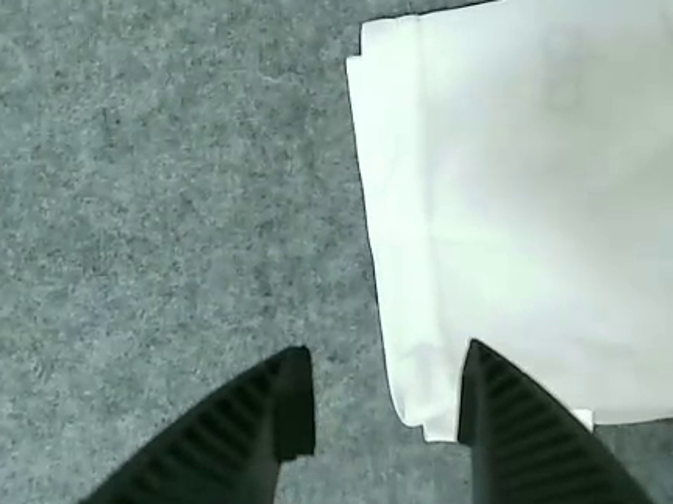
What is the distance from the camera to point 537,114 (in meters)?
0.239

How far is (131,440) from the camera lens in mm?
263

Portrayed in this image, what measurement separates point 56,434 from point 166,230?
0.087 meters

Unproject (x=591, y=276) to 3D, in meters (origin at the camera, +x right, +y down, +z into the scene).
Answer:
(0.086, 0.008, 0.235)

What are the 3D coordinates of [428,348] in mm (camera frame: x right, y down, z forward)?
(32, 34, 245)

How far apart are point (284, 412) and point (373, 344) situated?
5.16 inches

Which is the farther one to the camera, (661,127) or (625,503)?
(661,127)

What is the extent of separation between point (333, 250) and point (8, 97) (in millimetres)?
138

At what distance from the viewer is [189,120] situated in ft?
0.852

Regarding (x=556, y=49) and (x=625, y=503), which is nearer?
(x=625, y=503)

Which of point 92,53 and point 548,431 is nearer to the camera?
point 548,431

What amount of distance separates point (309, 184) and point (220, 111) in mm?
43

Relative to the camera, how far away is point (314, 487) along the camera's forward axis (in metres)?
0.251

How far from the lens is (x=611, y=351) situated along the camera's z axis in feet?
0.768

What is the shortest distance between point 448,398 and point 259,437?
0.480 feet

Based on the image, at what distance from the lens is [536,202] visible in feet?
0.783

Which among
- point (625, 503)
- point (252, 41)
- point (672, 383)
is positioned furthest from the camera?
point (252, 41)

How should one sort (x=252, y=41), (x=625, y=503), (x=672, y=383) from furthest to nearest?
1. (x=252, y=41)
2. (x=672, y=383)
3. (x=625, y=503)

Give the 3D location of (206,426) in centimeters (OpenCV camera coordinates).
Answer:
(-2.0, 2.6, 10.7)

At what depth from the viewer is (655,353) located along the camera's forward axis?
9.12 inches

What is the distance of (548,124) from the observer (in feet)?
0.781

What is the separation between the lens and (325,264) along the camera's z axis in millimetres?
251

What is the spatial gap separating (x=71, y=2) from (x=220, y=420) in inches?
8.45
